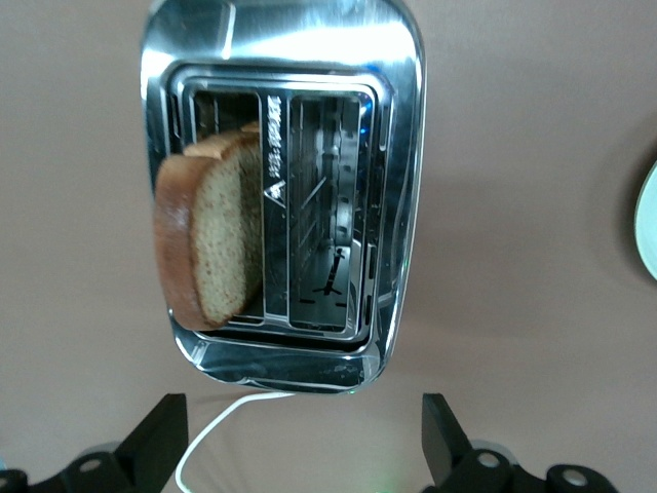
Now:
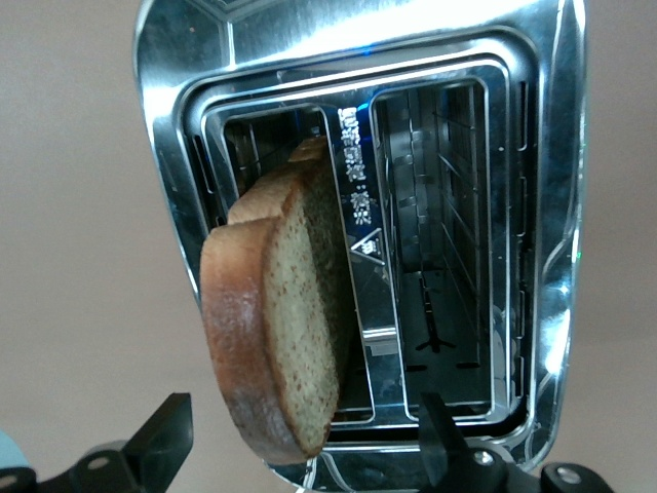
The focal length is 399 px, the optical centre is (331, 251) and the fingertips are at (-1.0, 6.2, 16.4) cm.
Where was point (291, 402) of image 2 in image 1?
[201, 277]
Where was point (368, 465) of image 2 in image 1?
[254, 360]
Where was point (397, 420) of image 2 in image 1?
[281, 327]
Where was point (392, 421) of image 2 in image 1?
[277, 327]
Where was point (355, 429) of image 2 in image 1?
[249, 330]
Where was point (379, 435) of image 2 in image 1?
[265, 338]
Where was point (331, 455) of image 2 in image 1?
[228, 347]
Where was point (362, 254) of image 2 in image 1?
[271, 197]
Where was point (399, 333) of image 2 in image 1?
[290, 261]
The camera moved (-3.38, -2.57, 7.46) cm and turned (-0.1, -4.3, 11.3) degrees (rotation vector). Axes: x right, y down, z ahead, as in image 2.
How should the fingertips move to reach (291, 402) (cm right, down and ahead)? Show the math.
Same point in image 1: (201, 277)
Lens distortion: small
Without the rotation = (201, 277) rotated by (0.1, 4.3, -11.3) degrees = (241, 297)
Parallax in y = 297 − 402 = -105 px
Pixels from centre = 297 − 251 = 46 px
Depth = (focal length × move down − pixels from centre × move ahead) ÷ parallax = (399 × (-2.57) − 46 × 7.46) ÷ (-105) = (-1025.43 − 343.16) ÷ (-105) = -1368.59 ÷ (-105) = 13.0 cm
Right of the camera = (x − centre x) × depth ÷ focal length = (291 − 331) × 13.0 ÷ 399 = -1.3 cm
Down from the camera = (y − centre y) × depth ÷ focal length = (402 − 251) × 13.0 ÷ 399 = 4.9 cm
Offset = (right, down, depth) − fingertips = (-1.3, 4.9, 13.0) − (-1.0, 6.2, 16.4) = (-0.3, -1.3, -3.4) cm
Between the fingers? maybe
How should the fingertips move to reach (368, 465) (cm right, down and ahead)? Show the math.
Same point in image 1: (254, 360)
Lens distortion: small
Without the rotation = (254, 360) rotated by (0.1, 4.3, -11.3) degrees = (307, 368)
Parallax in y = 368 − 465 = -97 px
Pixels from centre = 368 − 251 = 117 px
Depth = (focal length × move down − pixels from centre × move ahead) ÷ parallax = (399 × (-2.57) − 117 × 7.46) ÷ (-97) = (-1025.43 − 872.82) ÷ (-97) = -1898.25 ÷ (-97) = 19.6 cm
Right of the camera = (x − centre x) × depth ÷ focal length = (368 − 331) × 19.6 ÷ 399 = 1.8 cm
Down from the camera = (y − centre y) × depth ÷ focal length = (465 − 251) × 19.6 ÷ 399 = 10.5 cm
Offset = (right, down, depth) − fingertips = (1.8, 10.5, 19.6) − (-1.0, 6.2, 16.4) = (2.8, 4.3, 3.2) cm
Between the fingers? no
